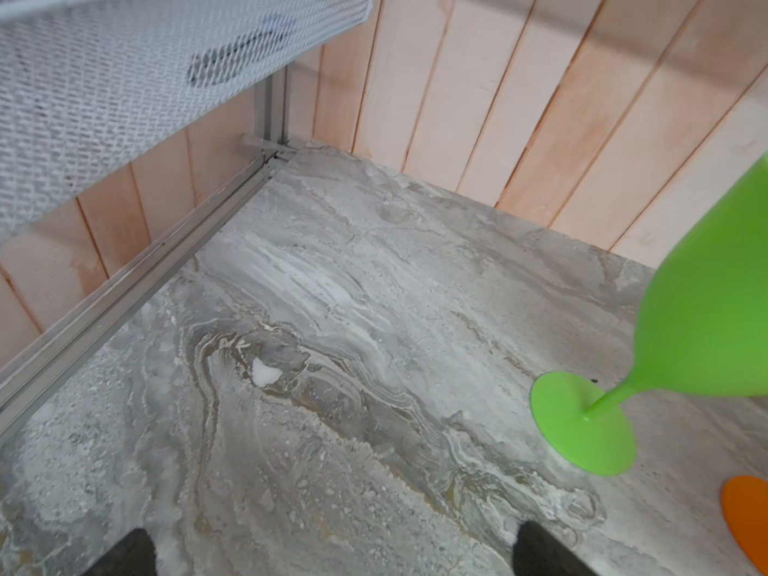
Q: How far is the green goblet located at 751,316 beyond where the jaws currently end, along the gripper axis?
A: It's 6.8cm.
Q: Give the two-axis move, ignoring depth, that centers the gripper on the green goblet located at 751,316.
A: Move 16.6cm right and 3.1cm up.
